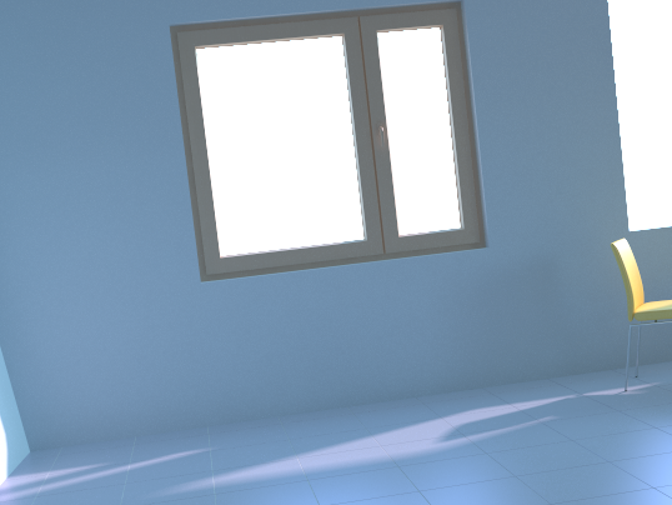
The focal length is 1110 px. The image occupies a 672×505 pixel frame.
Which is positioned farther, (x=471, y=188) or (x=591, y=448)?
(x=471, y=188)

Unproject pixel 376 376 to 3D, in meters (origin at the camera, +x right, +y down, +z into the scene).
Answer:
(0.21, 0.63, 5.61)

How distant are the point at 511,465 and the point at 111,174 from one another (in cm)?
248

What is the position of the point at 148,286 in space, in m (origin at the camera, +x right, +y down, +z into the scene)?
(-0.92, 0.17, 5.44)

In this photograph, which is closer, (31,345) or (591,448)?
(591,448)

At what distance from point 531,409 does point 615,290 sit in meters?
1.07

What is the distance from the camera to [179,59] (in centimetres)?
550

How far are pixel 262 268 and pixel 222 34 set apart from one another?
1.17 metres

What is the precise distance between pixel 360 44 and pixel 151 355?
1864mm

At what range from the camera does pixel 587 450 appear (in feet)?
13.6

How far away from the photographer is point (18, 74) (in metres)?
5.33

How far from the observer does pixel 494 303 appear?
5.67 meters

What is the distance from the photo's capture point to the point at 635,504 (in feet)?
11.2

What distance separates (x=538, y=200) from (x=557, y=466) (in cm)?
202

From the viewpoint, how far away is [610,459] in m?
3.99

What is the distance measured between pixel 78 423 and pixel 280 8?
7.40ft

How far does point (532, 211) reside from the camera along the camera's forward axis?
5.68 metres

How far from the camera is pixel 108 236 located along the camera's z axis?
5404 mm

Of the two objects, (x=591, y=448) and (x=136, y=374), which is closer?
(x=591, y=448)

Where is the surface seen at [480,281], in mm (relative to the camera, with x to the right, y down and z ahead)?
(741, 151, 5661)

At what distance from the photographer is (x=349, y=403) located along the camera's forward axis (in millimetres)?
5589
